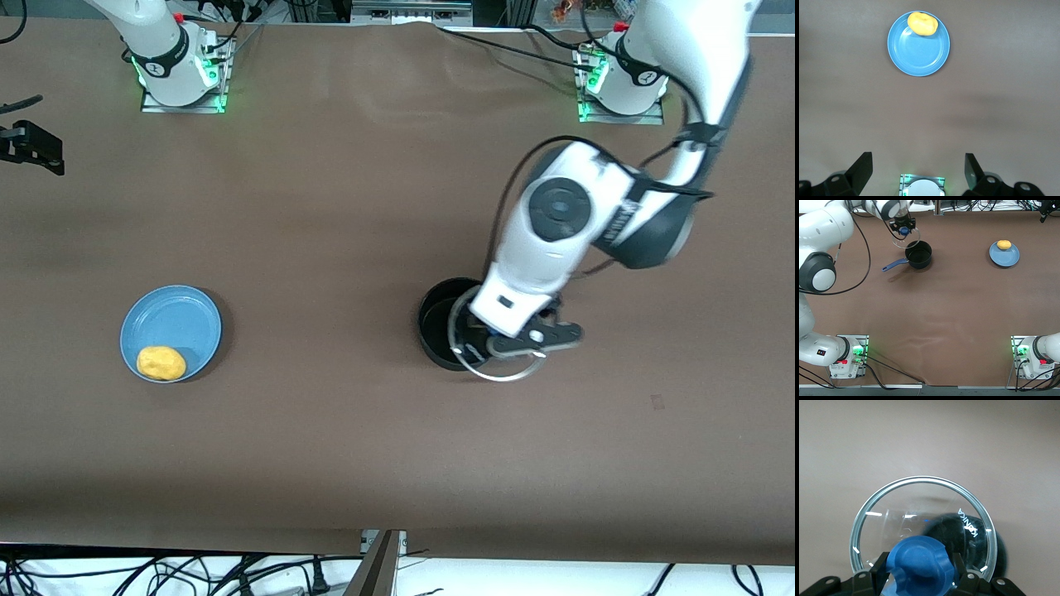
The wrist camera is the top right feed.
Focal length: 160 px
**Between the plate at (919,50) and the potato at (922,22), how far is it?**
0.093 m.

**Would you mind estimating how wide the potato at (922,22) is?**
0.089 m.

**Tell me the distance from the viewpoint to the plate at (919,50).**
0.526 m.

